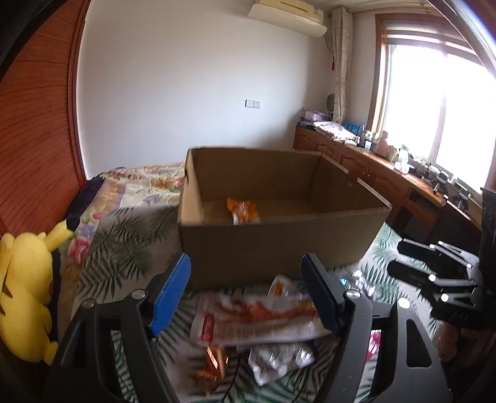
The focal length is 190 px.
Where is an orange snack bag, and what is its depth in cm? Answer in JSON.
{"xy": [243, 211], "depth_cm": 37.4}
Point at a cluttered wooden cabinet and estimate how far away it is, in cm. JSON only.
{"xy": [374, 167], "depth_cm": 120.4}
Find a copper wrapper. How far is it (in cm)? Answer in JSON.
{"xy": [214, 363], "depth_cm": 14.0}
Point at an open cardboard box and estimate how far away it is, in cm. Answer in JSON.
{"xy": [279, 245], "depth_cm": 20.5}
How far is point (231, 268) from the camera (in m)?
0.21
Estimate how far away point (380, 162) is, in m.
1.15
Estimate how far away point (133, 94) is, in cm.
136.4
